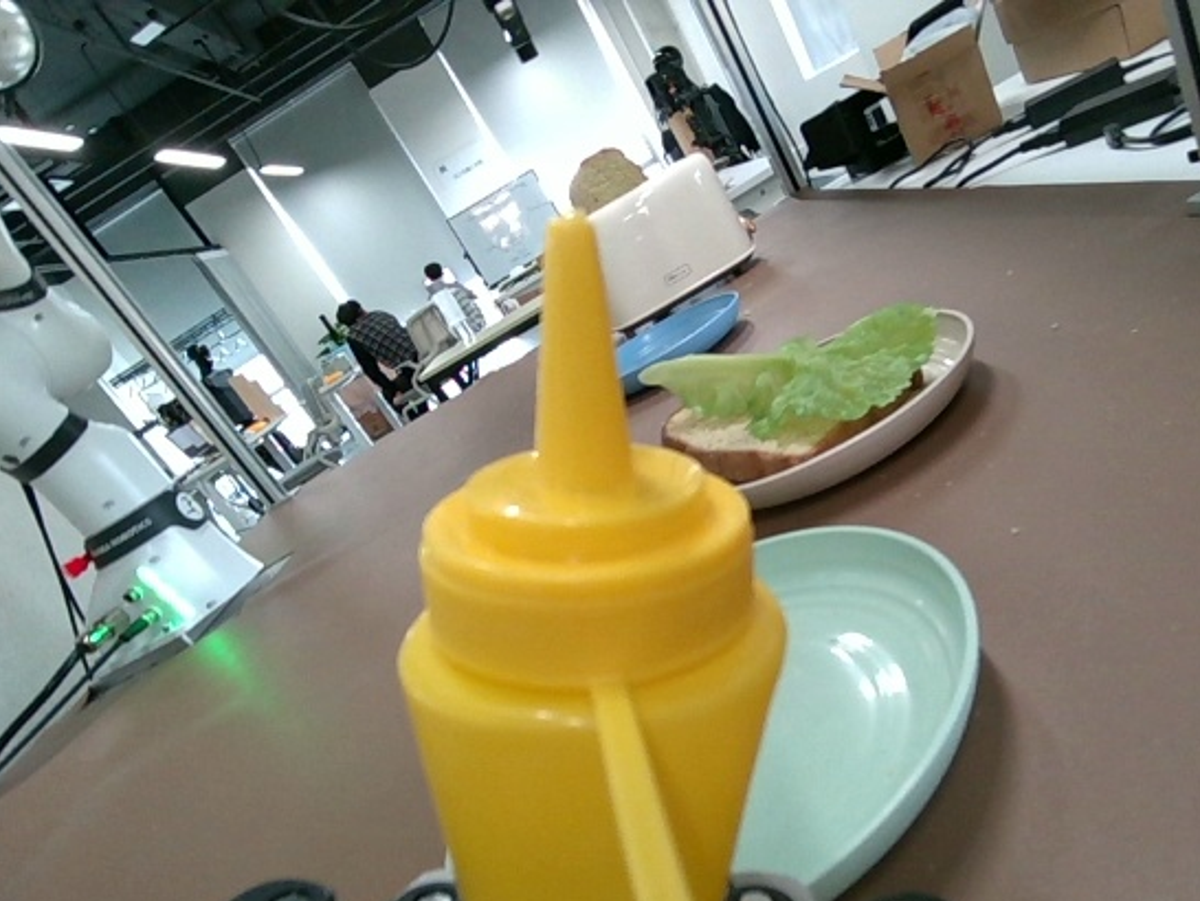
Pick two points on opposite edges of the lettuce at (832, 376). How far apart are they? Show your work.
Physical size ~ 14.1 cm
Edge pixels: (695, 410), (930, 352)
Apparent size = sqrt((930 - 695)**2 + (410 - 352)**2) = 242 px
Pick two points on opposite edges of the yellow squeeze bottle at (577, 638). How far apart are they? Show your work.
Physical size ~ 4.2 cm
Edge pixels: (415, 622), (780, 659)
Apparent size = sqrt((780 - 415)**2 + (659 - 622)**2) = 367 px
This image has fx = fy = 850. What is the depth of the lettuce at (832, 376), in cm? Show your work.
Distance = focal length * physical size / apparent size = 850 * 14.1 / 242 = 49.5 cm
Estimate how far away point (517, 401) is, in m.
1.21
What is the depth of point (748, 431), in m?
0.49
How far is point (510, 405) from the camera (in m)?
1.20
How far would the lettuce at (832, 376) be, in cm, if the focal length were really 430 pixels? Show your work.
Distance = focal length * physical size / apparent size = 430 * 14.1 / 242 = 25.1 cm
